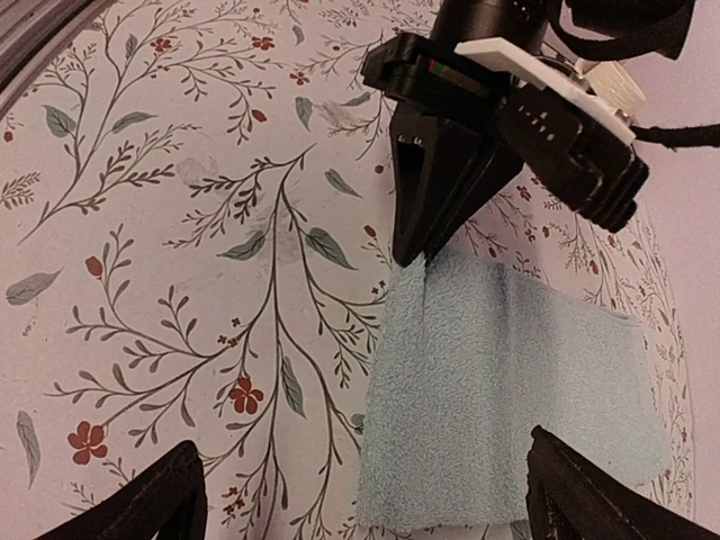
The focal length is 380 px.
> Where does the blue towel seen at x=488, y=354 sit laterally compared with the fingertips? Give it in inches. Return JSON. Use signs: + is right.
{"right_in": 2.9}
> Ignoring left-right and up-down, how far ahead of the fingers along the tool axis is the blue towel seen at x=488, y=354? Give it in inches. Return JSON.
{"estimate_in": 4.3}
